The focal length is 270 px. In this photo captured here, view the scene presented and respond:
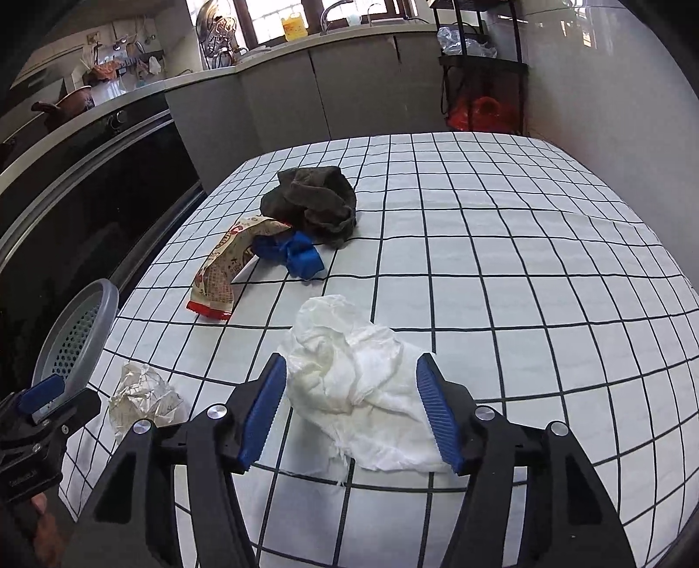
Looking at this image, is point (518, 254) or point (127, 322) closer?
point (518, 254)

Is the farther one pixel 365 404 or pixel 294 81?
pixel 294 81

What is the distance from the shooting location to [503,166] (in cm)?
30.2

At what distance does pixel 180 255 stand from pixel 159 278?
0.146 ft

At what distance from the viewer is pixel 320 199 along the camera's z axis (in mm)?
214

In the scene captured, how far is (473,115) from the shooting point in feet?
2.005

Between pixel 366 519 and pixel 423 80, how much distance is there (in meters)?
1.250

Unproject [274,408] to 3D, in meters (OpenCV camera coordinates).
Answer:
(-0.030, 0.043, 0.097)

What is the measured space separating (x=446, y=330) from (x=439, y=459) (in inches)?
3.09

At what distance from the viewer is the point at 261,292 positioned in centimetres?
21.6

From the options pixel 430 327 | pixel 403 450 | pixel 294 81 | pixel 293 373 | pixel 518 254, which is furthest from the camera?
pixel 294 81

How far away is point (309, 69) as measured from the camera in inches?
32.21

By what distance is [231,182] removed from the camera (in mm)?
454

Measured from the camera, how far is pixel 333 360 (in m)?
0.140

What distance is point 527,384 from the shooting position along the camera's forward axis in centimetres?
12.2

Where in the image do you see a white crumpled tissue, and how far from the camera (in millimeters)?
(349, 393), 129 millimeters

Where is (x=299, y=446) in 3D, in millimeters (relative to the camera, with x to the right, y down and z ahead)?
(-28, 79, 125)

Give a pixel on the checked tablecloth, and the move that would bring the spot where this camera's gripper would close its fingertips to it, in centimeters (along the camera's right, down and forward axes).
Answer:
(502,271), offset (11.3, -5.7, 5.1)

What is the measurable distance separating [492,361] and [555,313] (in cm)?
6.5
